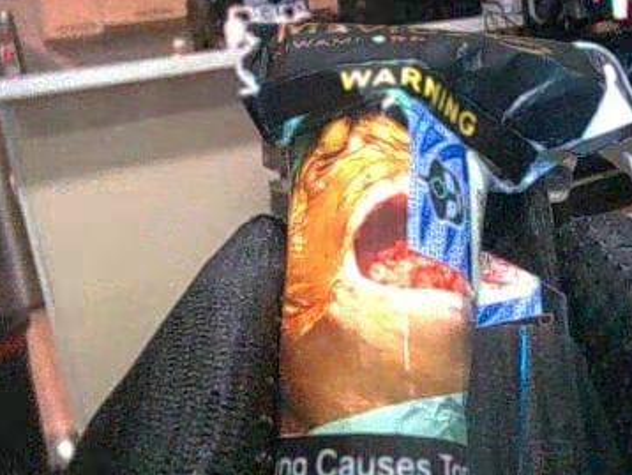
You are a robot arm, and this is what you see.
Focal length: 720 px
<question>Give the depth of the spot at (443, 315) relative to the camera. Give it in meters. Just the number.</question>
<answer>0.08</answer>
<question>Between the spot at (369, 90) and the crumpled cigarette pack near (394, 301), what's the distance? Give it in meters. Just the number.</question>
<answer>0.03</answer>
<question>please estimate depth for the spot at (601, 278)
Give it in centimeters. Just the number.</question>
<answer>9</answer>
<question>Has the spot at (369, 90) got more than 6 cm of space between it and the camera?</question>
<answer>yes</answer>
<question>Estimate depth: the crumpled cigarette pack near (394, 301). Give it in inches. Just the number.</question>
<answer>3</answer>
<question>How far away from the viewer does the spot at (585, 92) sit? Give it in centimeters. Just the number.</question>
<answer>10</answer>
